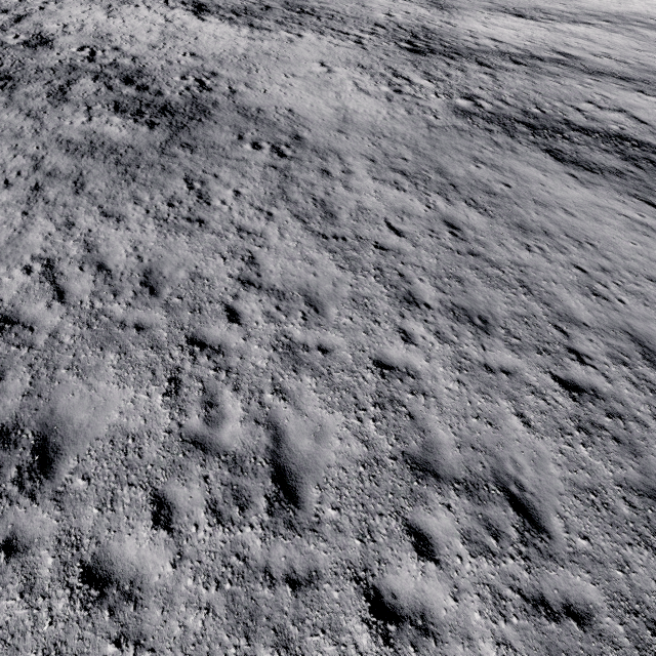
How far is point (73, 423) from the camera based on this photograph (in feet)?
19.4

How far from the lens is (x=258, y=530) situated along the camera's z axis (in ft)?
16.8

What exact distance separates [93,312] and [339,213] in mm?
7400

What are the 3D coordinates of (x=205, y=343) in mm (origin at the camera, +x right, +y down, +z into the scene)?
(-2687, 349, 7195)

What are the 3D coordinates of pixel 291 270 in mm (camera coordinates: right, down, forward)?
(-985, -1567, 8875)

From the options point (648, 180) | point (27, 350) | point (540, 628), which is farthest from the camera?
point (648, 180)

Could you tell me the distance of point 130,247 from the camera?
8.95 metres

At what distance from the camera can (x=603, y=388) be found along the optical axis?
725 centimetres

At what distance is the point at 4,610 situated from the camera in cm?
435

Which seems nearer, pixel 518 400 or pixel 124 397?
pixel 124 397

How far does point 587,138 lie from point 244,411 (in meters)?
21.1

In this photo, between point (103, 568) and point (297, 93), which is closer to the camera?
point (103, 568)

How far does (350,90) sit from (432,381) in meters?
18.4

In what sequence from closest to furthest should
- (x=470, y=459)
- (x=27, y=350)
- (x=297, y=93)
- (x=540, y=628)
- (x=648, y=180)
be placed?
(x=540, y=628), (x=470, y=459), (x=27, y=350), (x=648, y=180), (x=297, y=93)

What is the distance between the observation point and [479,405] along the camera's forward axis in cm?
676

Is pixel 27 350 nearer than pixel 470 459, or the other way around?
pixel 470 459

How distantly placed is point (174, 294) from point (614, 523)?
986 centimetres

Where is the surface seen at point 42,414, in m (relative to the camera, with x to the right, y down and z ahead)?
(-5.20, 1.58, 5.98)

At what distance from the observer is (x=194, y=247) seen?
9148mm

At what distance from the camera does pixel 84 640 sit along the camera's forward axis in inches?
167

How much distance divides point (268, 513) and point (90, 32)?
104 feet

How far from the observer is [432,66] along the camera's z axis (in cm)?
2294

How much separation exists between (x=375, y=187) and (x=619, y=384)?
364 inches
